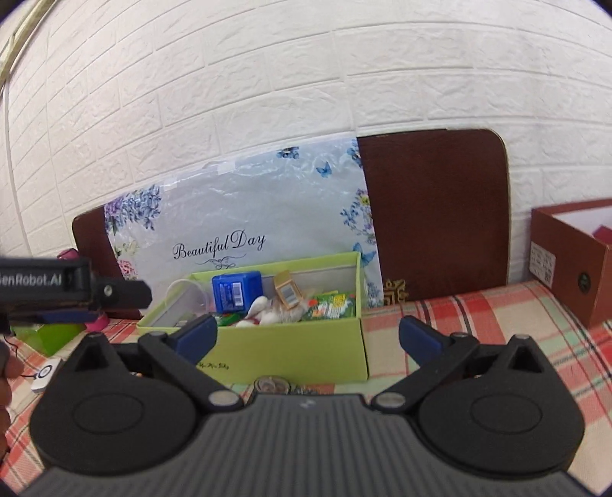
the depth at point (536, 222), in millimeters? Roughly 330mm.
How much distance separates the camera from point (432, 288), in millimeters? Approximately 399mm.
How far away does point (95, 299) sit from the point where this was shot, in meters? Around 0.110m.
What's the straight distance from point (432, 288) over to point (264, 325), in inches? Best guess: 10.4in.
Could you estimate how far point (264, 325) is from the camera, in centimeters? About 27.0cm.
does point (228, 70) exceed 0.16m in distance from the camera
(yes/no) Yes
